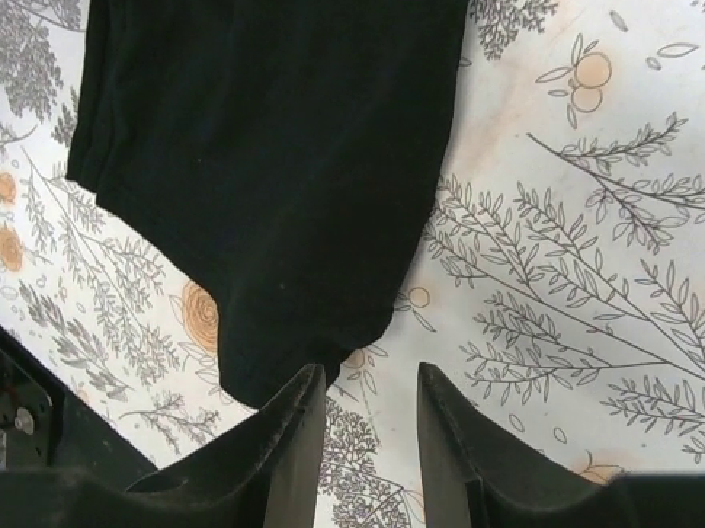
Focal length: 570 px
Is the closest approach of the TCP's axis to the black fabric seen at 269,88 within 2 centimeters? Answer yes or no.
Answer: no
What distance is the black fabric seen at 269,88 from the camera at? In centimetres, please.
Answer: about 21.9 centimeters
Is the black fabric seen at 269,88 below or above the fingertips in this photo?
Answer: above
